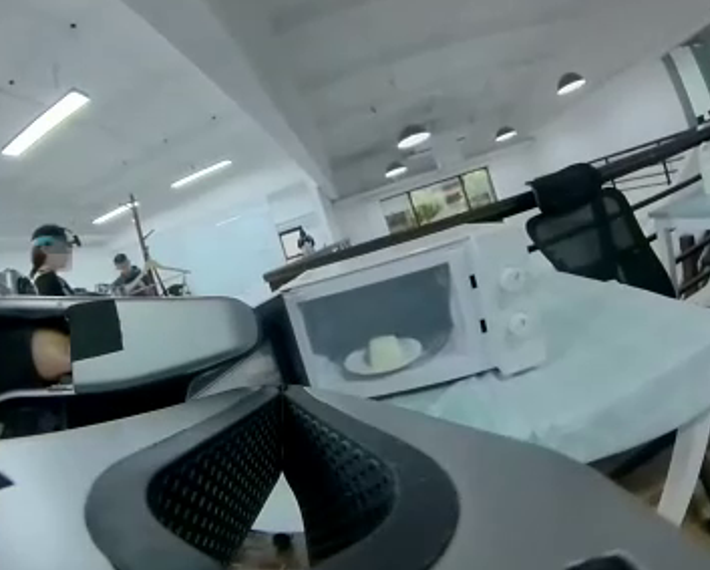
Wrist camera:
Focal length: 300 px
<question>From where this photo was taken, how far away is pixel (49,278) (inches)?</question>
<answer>approximately 40.0 in</answer>
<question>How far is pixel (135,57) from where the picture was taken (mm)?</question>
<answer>approximately 2070 mm</answer>
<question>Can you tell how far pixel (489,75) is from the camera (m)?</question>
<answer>approximately 4.613 m</answer>
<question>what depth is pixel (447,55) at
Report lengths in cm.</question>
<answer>approximately 385.5 cm</answer>
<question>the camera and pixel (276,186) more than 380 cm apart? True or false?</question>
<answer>true</answer>
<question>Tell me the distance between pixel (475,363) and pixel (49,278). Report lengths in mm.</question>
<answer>approximately 1715 mm</answer>
